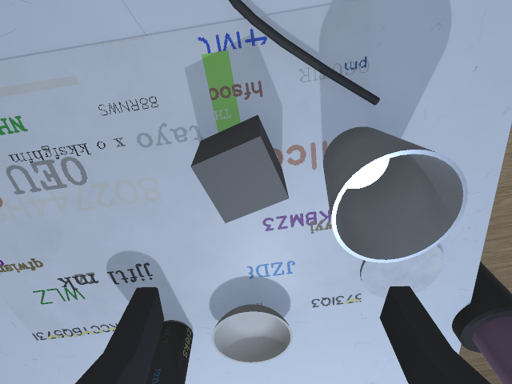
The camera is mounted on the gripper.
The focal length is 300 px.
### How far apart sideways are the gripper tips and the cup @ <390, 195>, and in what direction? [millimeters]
Right 116 mm.

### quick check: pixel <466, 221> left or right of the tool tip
Right.

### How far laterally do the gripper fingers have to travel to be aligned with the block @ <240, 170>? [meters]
Left 0.017 m.

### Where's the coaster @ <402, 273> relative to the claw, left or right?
Right.

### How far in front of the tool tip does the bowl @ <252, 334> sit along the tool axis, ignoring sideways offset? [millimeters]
Roughly 170 mm.

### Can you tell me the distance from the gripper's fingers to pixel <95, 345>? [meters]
Roughly 0.402 m.

